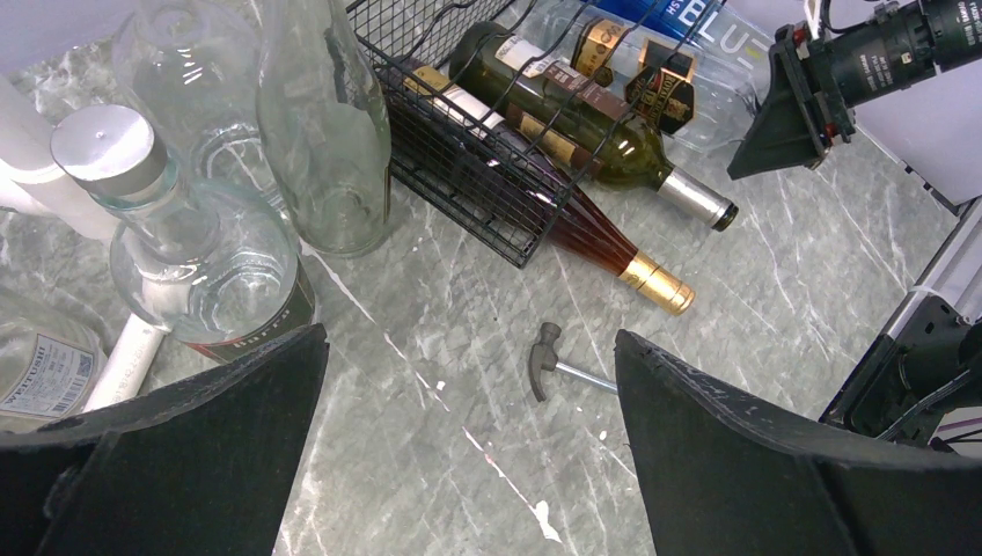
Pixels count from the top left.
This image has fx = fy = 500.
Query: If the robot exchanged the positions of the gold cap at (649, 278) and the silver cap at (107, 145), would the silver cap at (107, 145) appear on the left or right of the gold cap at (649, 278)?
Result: right
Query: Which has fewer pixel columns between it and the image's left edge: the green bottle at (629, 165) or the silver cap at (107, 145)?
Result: the silver cap
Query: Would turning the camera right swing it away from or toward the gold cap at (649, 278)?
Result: toward
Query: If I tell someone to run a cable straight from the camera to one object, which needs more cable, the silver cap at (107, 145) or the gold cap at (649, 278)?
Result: the gold cap
